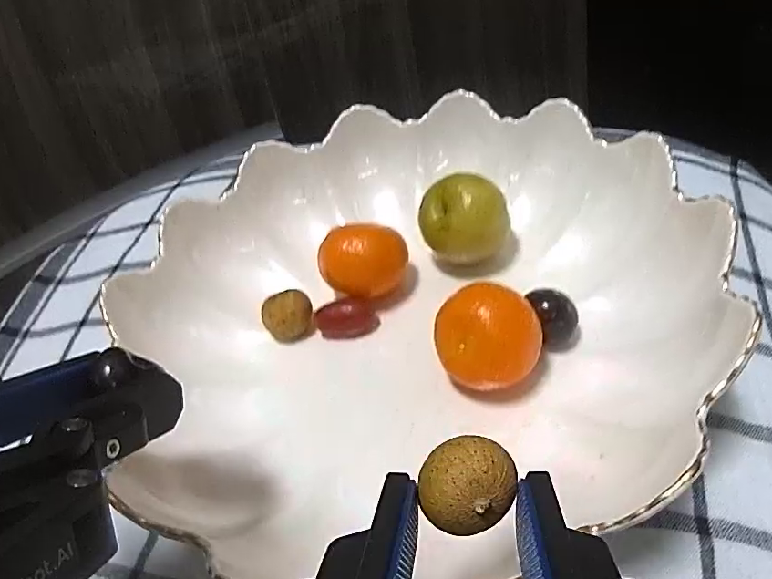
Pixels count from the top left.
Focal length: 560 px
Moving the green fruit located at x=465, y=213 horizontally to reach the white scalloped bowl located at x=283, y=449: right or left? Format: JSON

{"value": "left"}

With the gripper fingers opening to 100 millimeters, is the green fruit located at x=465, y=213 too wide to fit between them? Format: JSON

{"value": false}

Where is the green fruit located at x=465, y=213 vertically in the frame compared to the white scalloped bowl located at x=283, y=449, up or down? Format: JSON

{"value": "up"}

